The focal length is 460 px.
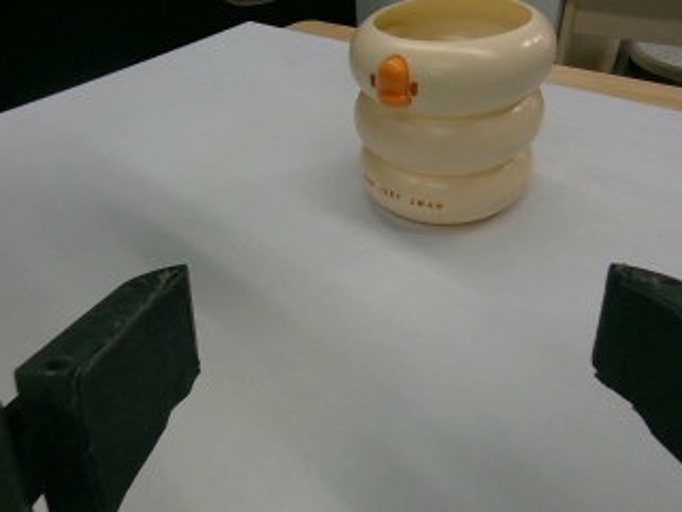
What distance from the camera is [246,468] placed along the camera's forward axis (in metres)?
0.17

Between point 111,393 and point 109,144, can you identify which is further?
point 109,144

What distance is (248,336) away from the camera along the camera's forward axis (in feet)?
0.72

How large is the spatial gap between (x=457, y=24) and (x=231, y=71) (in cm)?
29.6

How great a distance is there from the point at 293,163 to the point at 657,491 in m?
0.27

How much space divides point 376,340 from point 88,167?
10.90 inches

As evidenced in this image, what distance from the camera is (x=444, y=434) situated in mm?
174

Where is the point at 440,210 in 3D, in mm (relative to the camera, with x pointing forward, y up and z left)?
(248, 25, -54)

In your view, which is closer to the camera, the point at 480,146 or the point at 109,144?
the point at 480,146

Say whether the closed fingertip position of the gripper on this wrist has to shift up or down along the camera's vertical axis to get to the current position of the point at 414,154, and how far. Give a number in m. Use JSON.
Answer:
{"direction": "up", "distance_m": 0.057}

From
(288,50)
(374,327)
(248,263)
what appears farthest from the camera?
(288,50)

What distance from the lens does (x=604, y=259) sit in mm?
231

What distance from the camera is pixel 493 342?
0.20m

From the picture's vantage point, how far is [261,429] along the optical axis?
18.3 cm

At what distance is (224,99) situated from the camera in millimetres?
430

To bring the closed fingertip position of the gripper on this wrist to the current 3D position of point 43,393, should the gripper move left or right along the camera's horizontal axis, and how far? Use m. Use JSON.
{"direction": "left", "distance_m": 0.050}

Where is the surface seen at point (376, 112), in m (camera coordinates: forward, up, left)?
(0.238, 0.074, -0.018)

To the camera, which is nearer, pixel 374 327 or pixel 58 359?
pixel 58 359

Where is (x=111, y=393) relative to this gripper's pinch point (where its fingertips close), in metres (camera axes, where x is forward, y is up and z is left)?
(-0.046, -0.013, 0.045)

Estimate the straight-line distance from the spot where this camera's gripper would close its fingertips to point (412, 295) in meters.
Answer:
0.12

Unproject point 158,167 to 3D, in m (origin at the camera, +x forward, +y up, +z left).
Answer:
(0.348, 0.066, 0.135)

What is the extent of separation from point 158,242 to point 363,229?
12.3 centimetres

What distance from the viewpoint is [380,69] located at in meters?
0.21

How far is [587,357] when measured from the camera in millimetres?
191

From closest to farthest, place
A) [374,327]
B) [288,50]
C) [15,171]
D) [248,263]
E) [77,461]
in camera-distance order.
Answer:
[77,461] → [374,327] → [248,263] → [15,171] → [288,50]

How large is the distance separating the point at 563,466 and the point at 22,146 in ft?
1.48

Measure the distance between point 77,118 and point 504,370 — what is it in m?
0.43
